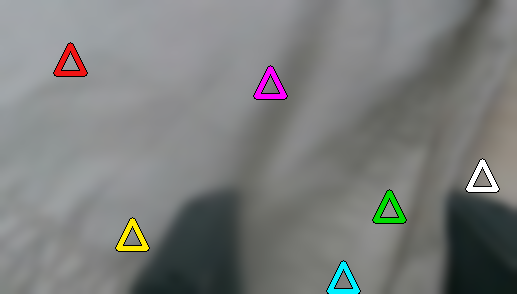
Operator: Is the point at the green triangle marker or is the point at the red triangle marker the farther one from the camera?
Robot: The point at the red triangle marker
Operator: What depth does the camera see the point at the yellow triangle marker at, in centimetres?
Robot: 9.7 centimetres
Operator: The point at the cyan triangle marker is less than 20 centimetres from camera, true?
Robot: Yes
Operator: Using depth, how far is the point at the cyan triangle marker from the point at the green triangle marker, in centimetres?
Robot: 1.5 centimetres
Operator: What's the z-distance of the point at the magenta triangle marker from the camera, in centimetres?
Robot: 10.5 centimetres
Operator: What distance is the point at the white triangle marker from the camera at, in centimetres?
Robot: 10.8 centimetres
